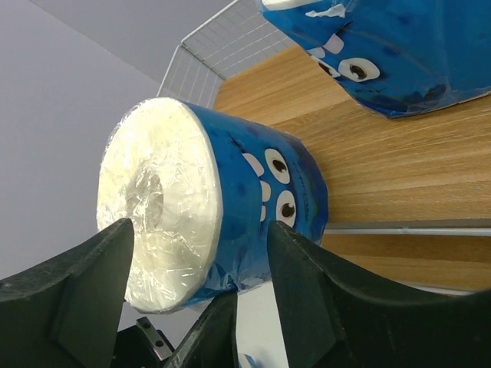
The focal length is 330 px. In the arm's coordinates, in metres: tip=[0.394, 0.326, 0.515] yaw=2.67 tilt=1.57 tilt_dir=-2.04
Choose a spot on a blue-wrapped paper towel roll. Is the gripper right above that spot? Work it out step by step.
Blue-wrapped paper towel roll: pixel (207, 175)
Where the gripper would land: (199, 224)
Offset right in the image ≈ 0.021 m
Offset up in the image ≈ 0.008 m
Image right, in the arm's axes = (cos(yaw), sin(yaw)) = (cos(2.67), sin(2.67)) = (-0.891, 0.454)
Image up, in the arm's axes = (-sin(yaw), cos(yaw)) = (-0.454, -0.891)
Move = offset right × image right + offset up × image up = 0.021 × (-0.891, 0.454) + 0.008 × (-0.454, -0.891) = (-0.022, 0.002) m
New position = tip + move = (0.394, 0.326) + (-0.022, 0.002) = (0.372, 0.328) m
Distance to move = √((-0.022)² + 0.002²) = 0.022 m
Lined up (within 0.02 m)? 0.022 ≥ 0.02, so no
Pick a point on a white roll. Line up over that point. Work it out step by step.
White roll: pixel (159, 180)
Where the gripper would land: (199, 224)
Offset right in the image ≈ -0.003 m
Offset up in the image ≈ 0.017 m
Image right, in the arm's axes = (cos(yaw), sin(yaw)) = (cos(2.67), sin(2.67)) = (-0.891, 0.454)
Image up, in the arm's axes = (-sin(yaw), cos(yaw)) = (-0.454, -0.891)
Move = offset right × image right + offset up × image up = -0.003 × (-0.891, 0.454) + 0.017 × (-0.454, -0.891) = (-0.005, -0.017) m
New position = tip + move = (0.394, 0.326) + (-0.005, -0.017) = (0.389, 0.309) m
Distance to move = √((-0.005)² + (-0.017)²) = 0.018 m
Lined up already (within 0.02 m)? 0.018 < 0.02, so yes
